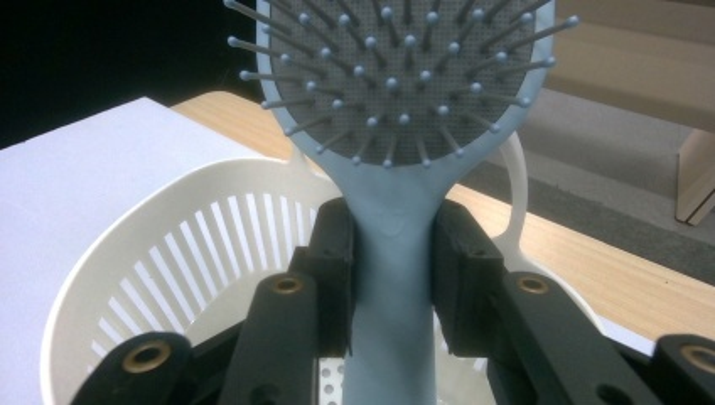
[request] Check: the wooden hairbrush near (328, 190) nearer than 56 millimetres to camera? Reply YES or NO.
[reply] no wooden hairbrush visible
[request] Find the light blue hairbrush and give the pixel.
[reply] (397, 102)
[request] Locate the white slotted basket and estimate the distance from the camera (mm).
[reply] (167, 253), 154 millimetres
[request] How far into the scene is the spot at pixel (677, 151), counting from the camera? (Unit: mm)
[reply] 1750
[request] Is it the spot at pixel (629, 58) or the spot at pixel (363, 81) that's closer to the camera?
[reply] spot at pixel (363, 81)
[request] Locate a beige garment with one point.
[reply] can't see any beige garment
